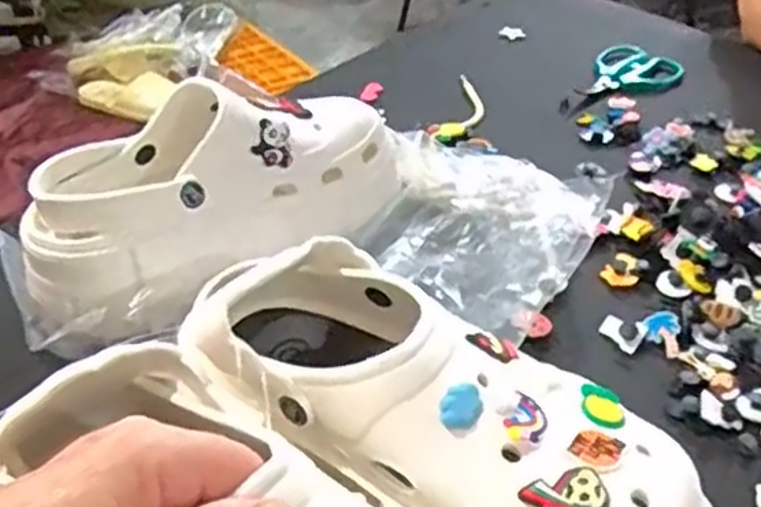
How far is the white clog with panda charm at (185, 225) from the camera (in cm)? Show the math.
Opposite edges: (27, 288), (375, 110)
Actual span ≈ 24.6 cm
Apparent span = √((375 − 27)² + (288 − 110)²) = 391 px
Focal length ≈ 820 px
Distance = focal length × actual span / apparent span = 820 × 24.6 / 391 = 51.6 cm
